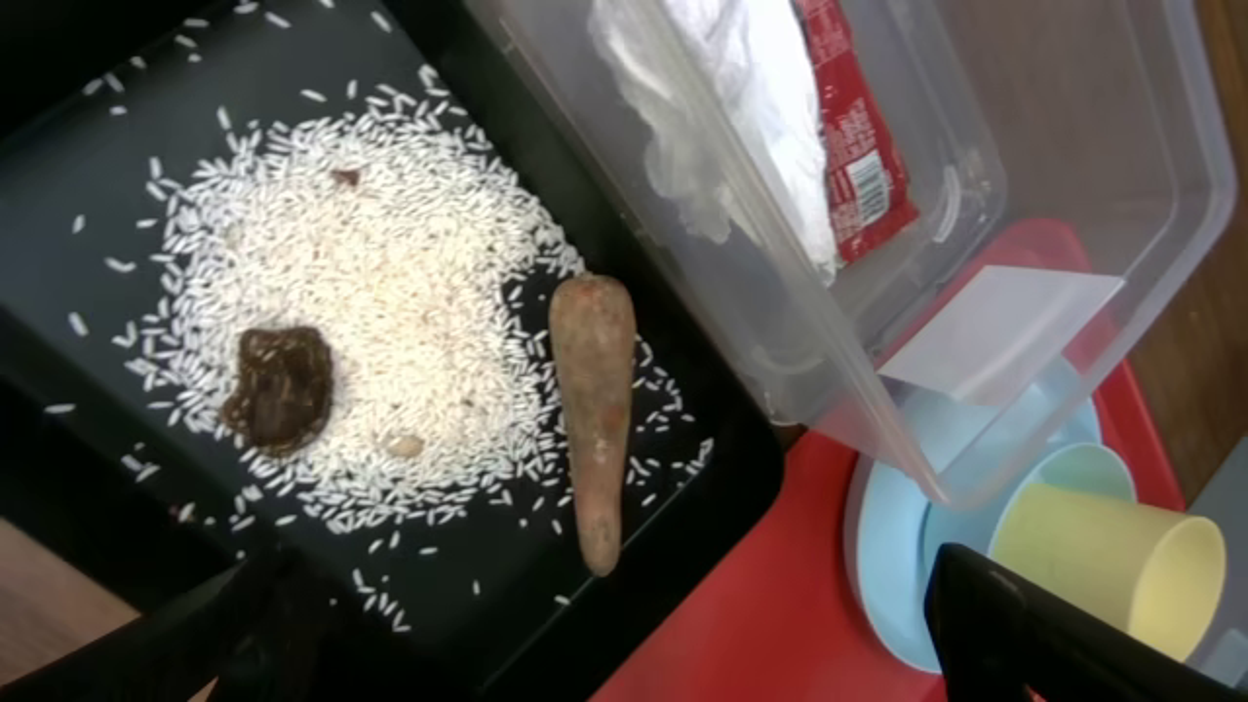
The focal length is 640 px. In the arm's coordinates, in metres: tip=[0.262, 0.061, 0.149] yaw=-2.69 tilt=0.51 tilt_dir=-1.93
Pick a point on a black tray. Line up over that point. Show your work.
Black tray: pixel (509, 644)
Spot straight below the gripper: (465, 398)
Gap right in the image ~ 0.018 m
Gap up in the image ~ -0.108 m
Image right, in the arm's axes = (cos(yaw), sin(yaw)) = (cos(-2.69), sin(-2.69)) = (-0.900, -0.436)
Image up, in the arm's axes = (-sin(yaw), cos(yaw)) = (0.436, -0.900)
Move = gap right * image right + gap up * image up = 0.018 * (-0.900, -0.436) + (-0.108) * (0.436, -0.900) = (-0.063, 0.089) m
Target = tip + move = (0.262, 0.061) + (-0.063, 0.089) = (0.199, 0.150) m
Length of the move = sqrt((-0.063)**2 + 0.089**2) = 0.109 m
Lined up before moving (within 0.02 m)? 0.109 >= 0.02, so no
